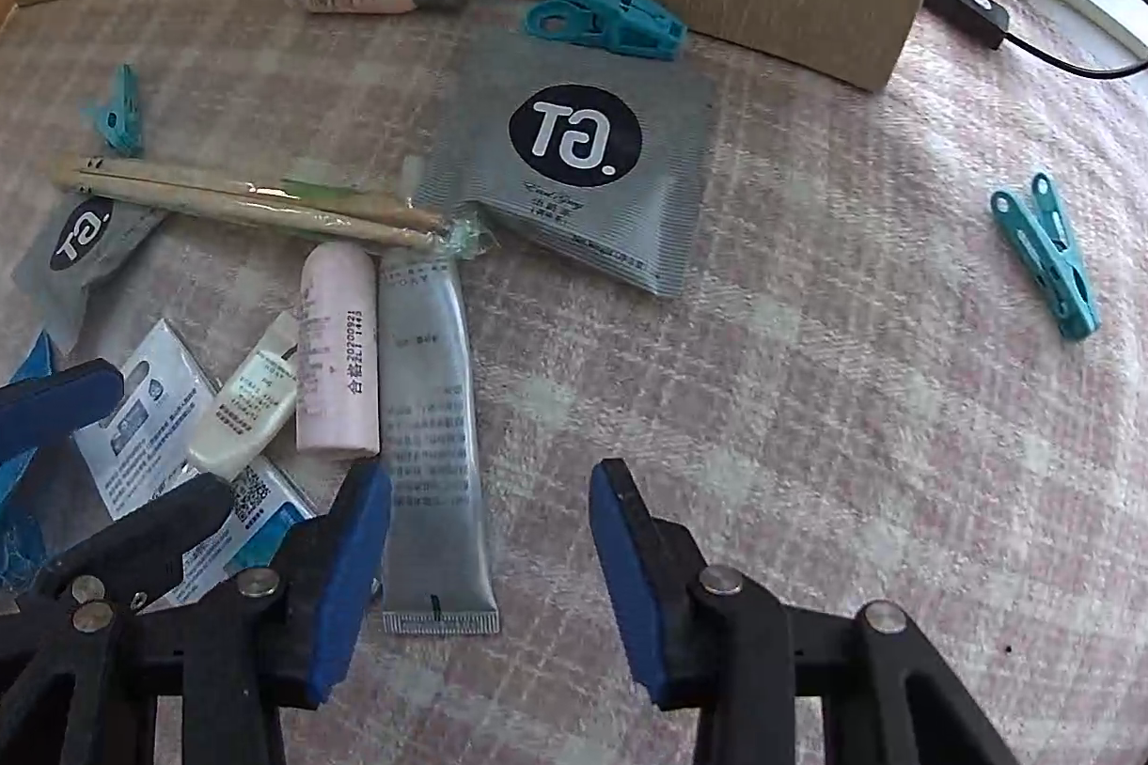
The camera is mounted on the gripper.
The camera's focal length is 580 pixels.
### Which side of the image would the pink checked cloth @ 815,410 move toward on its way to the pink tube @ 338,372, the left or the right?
left

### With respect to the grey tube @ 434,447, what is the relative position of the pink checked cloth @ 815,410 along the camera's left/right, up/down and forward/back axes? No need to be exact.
right 94 mm; up 8 mm; back 7 mm

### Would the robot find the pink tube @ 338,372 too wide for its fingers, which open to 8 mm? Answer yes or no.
yes

